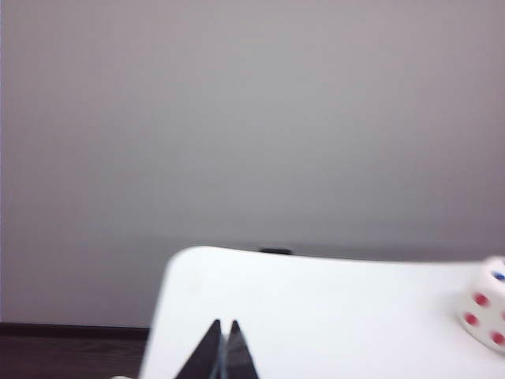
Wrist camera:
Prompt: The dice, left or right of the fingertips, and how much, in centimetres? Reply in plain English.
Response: Should be 26.8cm right.

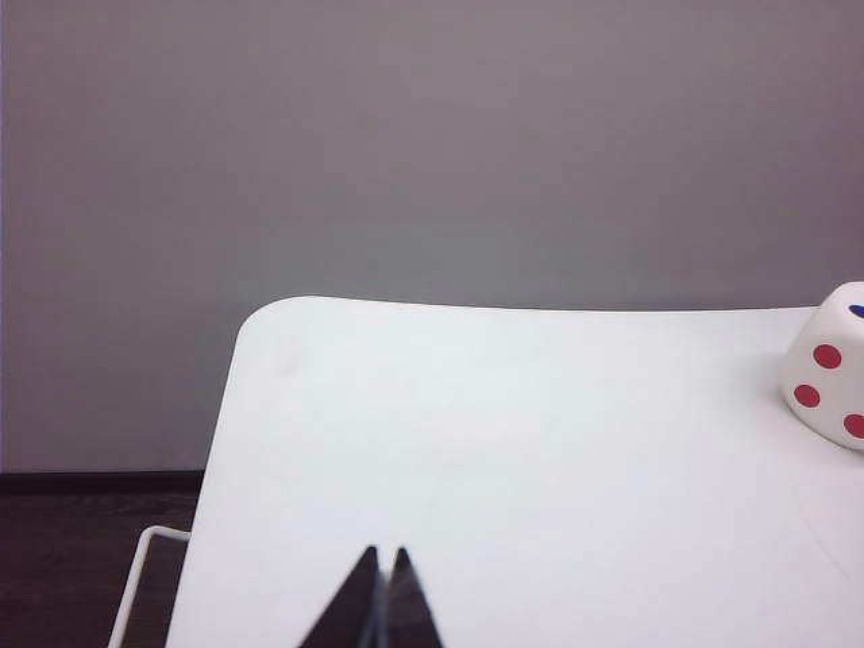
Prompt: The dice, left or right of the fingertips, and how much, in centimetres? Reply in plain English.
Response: Should be 24.6cm right.

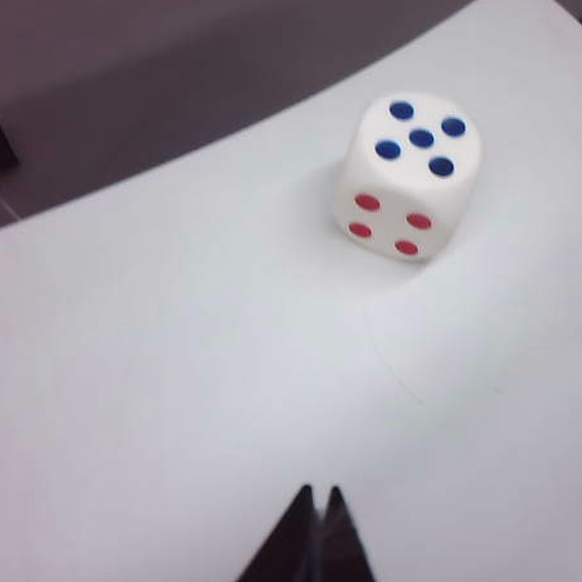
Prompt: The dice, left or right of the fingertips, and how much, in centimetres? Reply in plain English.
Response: Should be 3.0cm right.

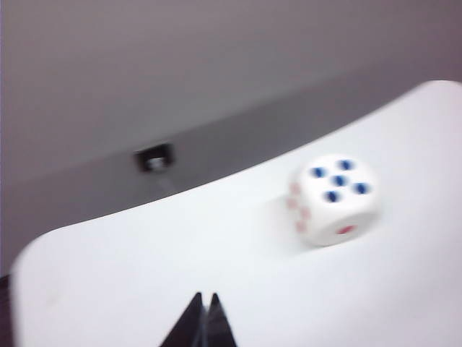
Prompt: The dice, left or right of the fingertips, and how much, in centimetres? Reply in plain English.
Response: Should be 11.3cm right.

